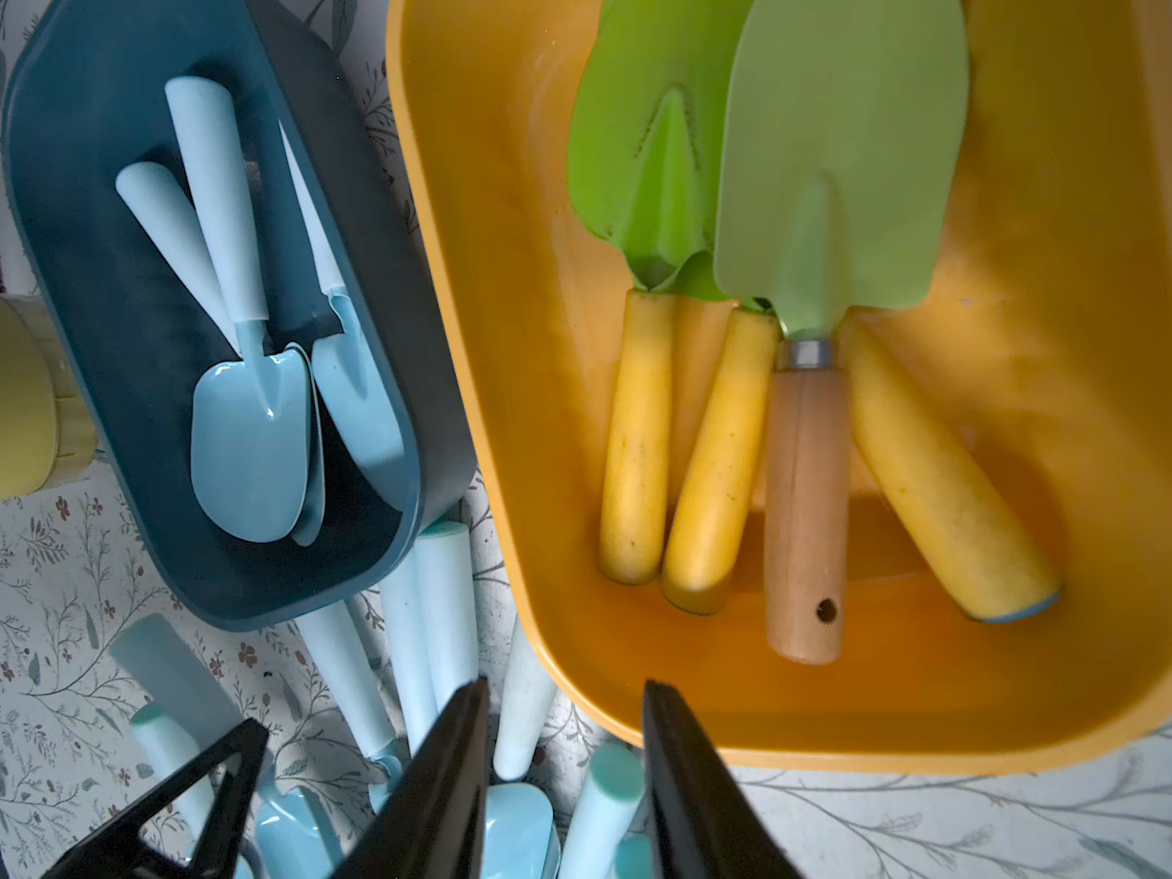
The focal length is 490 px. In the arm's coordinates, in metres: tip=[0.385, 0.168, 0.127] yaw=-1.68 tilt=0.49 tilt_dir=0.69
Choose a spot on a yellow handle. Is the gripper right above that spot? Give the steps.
Yellow handle: at (712, 507)
Going straight down, the gripper lands at: (664, 547)
Gap right in the image ~ 0.016 m
Gap up in the image ~ 0.017 m
Image right, in the arm's axes = (cos(yaw), sin(yaw)) = (cos(-1.68), sin(-1.68)) = (-0.109, -0.994)
Image up, in the arm's axes = (-sin(yaw), cos(yaw)) = (0.994, -0.109)
Move = gap right * image right + gap up * image up = 0.016 * (-0.109, -0.994) + 0.017 * (0.994, -0.109) = (0.015, -0.018) m
Target = tip + move = (0.385, 0.168) + (0.015, -0.018) = (0.400, 0.150) m
Distance to move = sqrt(0.015**2 + (-0.018)**2) = 0.023 m
Lined up (within 0.02 m)? 0.023 >= 0.02, so no
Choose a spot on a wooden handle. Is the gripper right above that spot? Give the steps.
Wooden handle: at (809, 398)
Going straight down, the gripper lands at: (664, 547)
Gap right in the image ~ 0.043 m
Gap up in the image ~ 0.054 m
Image right, in the arm's axes = (cos(yaw), sin(yaw)) = (cos(-1.68), sin(-1.68)) = (-0.109, -0.994)
Image up, in the arm's axes = (-sin(yaw), cos(yaw)) = (0.994, -0.109)
Move = gap right * image right + gap up * image up = 0.043 * (-0.109, -0.994) + 0.054 * (0.994, -0.109) = (0.049, -0.049) m
Target = tip + move = (0.385, 0.168) + (0.049, -0.049) = (0.434, 0.119) m
Distance to move = sqrt(0.049**2 + (-0.049)**2) = 0.069 m
Lined up (within 0.02 m)? 0.069 >= 0.02, so no
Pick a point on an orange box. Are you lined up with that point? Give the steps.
Orange box: at (1058, 343)
Going straight down, the gripper lands at: (664, 547)
Gap right in the image ~ 0.102 m
Gap up in the image ~ 0.069 m
Image right, in the arm's axes = (cos(yaw), sin(yaw)) = (cos(-1.68), sin(-1.68)) = (-0.109, -0.994)
Image up, in the arm's axes = (-sin(yaw), cos(yaw)) = (0.994, -0.109)
Move = gap right * image right + gap up * image up = 0.102 * (-0.109, -0.994) + 0.069 * (0.994, -0.109) = (0.057, -0.109) m
Target = tip + move = (0.385, 0.168) + (0.057, -0.109) = (0.442, 0.059) m
Distance to move = sqrt(0.057**2 + (-0.109)**2) = 0.123 m
Lined up (within 0.02 m)? 0.123 >= 0.02, so no
